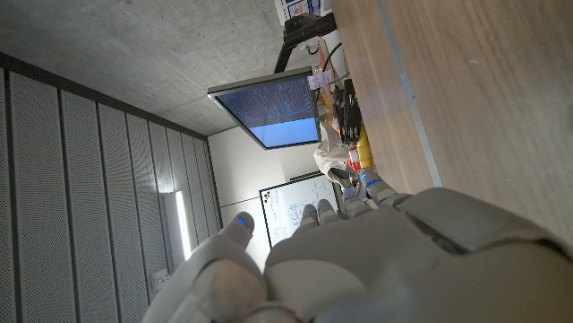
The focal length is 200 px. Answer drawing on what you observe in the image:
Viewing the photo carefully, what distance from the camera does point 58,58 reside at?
1.110 metres

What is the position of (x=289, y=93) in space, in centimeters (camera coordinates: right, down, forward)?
(0.8, -25.9, 72.0)

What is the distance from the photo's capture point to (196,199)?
213.3 centimetres

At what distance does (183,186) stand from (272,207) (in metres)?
0.923

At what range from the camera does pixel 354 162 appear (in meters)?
0.767

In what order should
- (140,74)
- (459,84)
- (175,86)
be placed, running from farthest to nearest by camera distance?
(175,86)
(140,74)
(459,84)

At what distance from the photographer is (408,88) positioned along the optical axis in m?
0.245

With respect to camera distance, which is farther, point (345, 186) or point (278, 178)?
point (278, 178)

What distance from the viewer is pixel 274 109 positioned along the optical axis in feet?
2.671

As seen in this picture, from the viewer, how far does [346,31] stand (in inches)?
18.19

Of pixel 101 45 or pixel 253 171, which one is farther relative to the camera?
pixel 253 171

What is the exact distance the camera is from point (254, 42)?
134.7 cm

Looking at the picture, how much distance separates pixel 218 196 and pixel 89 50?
1695mm

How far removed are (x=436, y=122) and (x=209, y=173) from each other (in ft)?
8.308

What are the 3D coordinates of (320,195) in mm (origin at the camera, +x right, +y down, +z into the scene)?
(330, 213, 1954)

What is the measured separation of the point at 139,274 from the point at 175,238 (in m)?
0.350

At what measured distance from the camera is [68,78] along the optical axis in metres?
1.254

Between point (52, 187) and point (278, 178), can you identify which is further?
point (278, 178)

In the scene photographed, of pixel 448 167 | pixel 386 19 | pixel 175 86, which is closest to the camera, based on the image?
pixel 448 167

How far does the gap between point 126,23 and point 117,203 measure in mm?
1025

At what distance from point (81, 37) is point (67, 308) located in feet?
4.189

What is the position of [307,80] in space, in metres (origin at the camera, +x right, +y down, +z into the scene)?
(0.066, -0.276, 0.656)

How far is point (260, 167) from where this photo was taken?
95.70 inches
